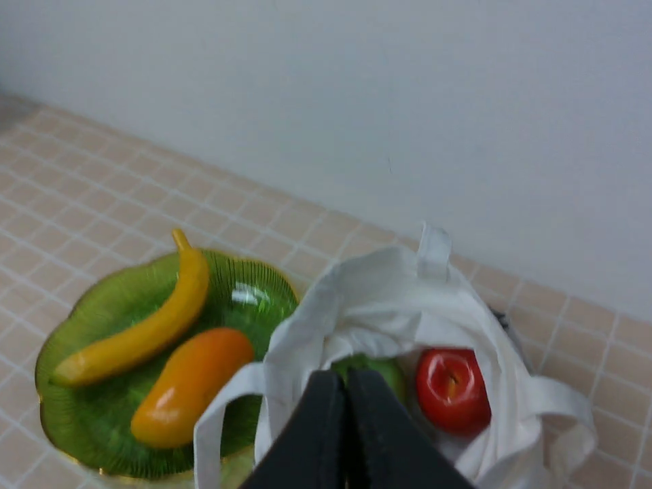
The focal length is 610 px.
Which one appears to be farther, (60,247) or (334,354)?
(60,247)

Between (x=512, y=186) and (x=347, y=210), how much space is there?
0.202 m

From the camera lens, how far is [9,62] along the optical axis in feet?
2.845

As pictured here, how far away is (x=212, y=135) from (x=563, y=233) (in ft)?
1.363

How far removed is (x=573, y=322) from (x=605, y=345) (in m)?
0.037

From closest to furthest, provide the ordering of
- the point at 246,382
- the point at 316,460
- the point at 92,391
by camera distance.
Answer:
the point at 316,460
the point at 246,382
the point at 92,391

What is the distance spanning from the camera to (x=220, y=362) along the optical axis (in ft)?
1.589

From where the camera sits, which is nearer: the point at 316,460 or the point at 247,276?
the point at 316,460

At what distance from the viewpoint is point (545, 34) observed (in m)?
0.479

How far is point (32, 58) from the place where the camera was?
83.4 cm

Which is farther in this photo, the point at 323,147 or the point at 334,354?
the point at 323,147

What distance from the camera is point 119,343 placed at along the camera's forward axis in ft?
1.665

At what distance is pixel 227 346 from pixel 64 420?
136mm

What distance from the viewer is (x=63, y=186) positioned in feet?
2.558

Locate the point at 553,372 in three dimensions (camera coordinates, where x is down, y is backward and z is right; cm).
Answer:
(12.3, -59.8, 21.9)

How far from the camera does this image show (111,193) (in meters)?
0.772

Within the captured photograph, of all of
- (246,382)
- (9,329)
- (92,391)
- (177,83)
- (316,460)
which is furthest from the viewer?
(177,83)

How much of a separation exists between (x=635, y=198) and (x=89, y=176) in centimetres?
63.2

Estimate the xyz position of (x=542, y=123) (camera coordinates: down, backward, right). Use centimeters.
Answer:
(-10.3, -53.1, 18.4)

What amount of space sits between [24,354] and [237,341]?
8.93 inches

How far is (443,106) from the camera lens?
56.7cm

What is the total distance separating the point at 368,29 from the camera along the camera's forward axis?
21.72 inches

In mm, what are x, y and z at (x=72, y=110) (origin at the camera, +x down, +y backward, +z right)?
(-190, -870, -359)
